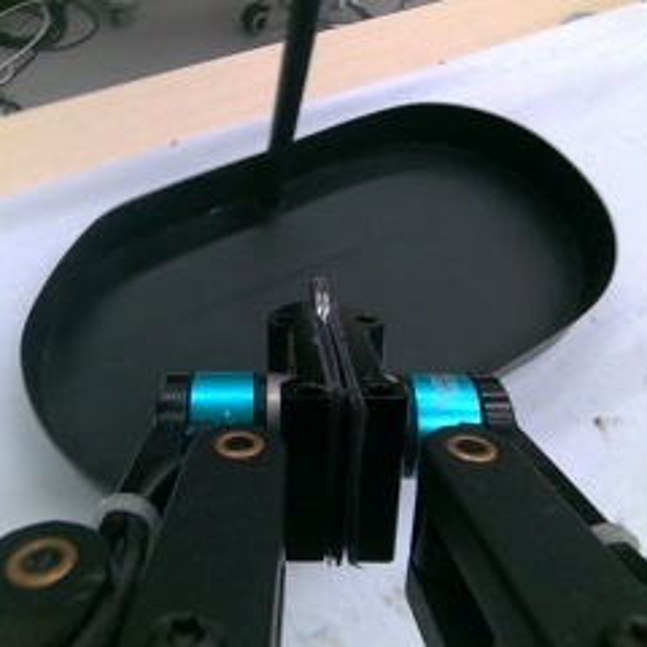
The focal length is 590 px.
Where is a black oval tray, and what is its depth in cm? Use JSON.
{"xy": [440, 214], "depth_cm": 32.9}
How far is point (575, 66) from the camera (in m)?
0.411
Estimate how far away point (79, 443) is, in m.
0.246
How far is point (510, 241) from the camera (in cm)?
32.4
